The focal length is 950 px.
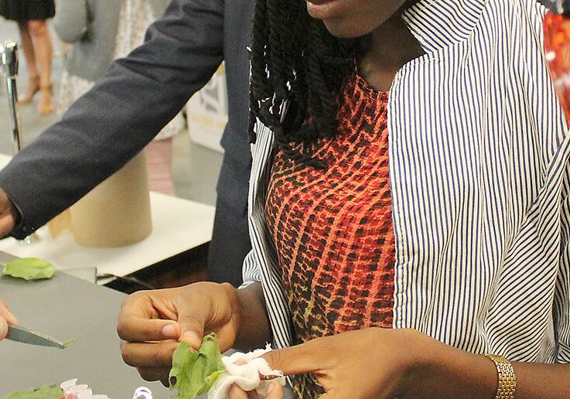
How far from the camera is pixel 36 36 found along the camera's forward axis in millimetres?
8307

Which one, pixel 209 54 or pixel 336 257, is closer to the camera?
pixel 336 257

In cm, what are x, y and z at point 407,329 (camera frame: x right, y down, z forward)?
(17, 17, 130)

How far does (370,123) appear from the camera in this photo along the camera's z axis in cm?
145

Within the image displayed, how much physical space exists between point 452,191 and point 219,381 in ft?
1.33

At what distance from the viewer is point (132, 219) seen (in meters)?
2.84

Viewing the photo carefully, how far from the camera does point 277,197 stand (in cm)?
151

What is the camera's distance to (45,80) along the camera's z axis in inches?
334

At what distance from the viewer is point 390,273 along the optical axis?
1.38 meters

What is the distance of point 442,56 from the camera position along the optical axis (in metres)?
1.36

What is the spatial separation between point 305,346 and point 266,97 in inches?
18.3

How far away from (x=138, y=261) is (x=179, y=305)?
126 centimetres

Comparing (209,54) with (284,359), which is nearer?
(284,359)

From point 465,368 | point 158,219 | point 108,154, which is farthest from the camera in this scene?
point 158,219

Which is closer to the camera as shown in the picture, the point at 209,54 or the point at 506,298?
the point at 506,298

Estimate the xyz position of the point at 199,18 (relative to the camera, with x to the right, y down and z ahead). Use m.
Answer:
(-0.20, -0.43, 2.26)

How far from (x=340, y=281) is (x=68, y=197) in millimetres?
1023

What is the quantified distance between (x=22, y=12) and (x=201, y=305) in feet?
23.1

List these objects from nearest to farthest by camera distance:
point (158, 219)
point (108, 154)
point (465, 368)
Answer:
point (465, 368), point (108, 154), point (158, 219)

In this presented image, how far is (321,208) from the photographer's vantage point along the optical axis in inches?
56.2

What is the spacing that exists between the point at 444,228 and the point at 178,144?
635 centimetres

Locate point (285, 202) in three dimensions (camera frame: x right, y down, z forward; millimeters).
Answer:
(0, 3, 1489)

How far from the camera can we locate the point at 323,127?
4.86ft
